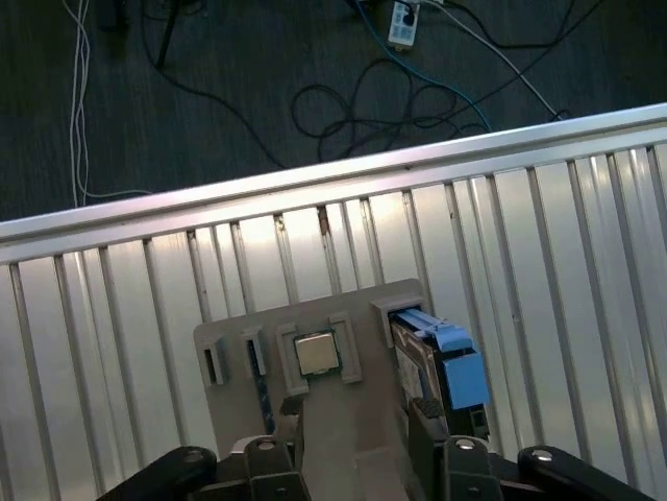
Find out if the processor chip located at [315, 354] is farther than 0.5 meters from the camera
Yes or no?
no

From this vantage point, how far off is point [223, 399]? A rough figure will do. Tell me briefly.
Roughly 0.36 meters.

Is the camera more than 0.26 meters away from point [462, 189]? Yes or no?
yes

how far the processor chip located at [315, 354] from point [462, 189]
A rough figure will do. Answer in a sentence.
I'd say 0.20 meters.

